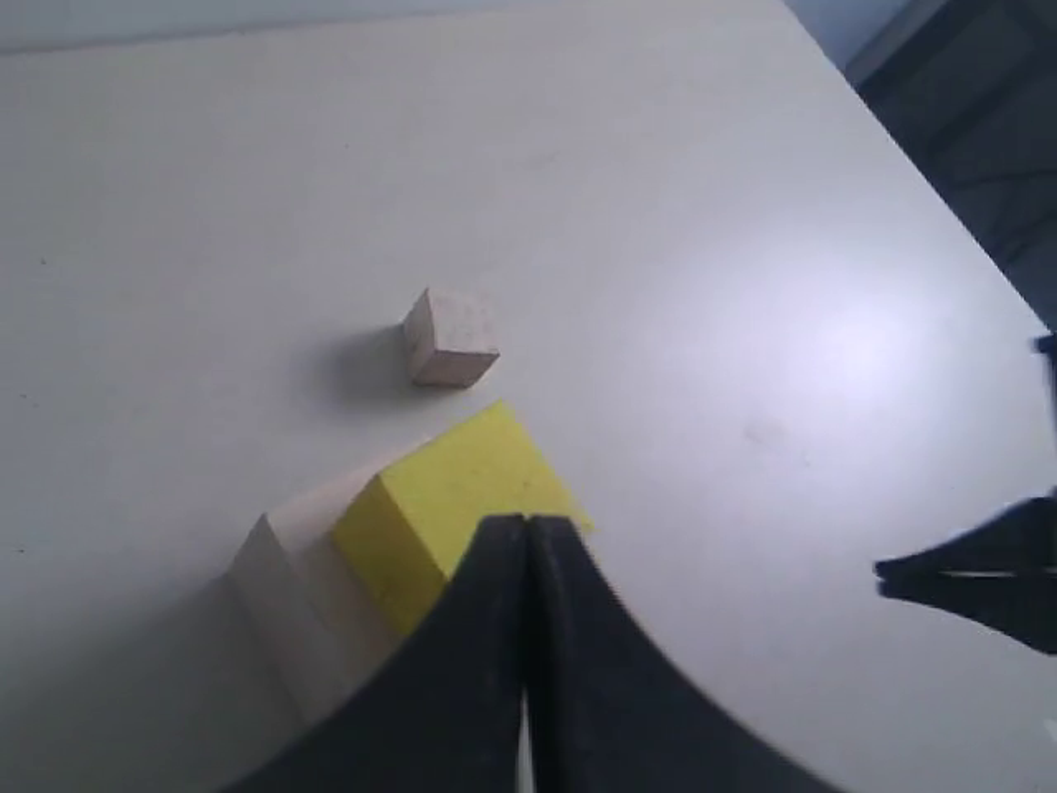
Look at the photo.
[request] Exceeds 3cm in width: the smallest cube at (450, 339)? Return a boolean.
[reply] True
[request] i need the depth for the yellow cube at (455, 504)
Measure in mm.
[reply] 272
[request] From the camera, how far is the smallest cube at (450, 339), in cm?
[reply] 42.5
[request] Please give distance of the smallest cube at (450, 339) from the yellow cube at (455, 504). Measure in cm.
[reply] 16.5
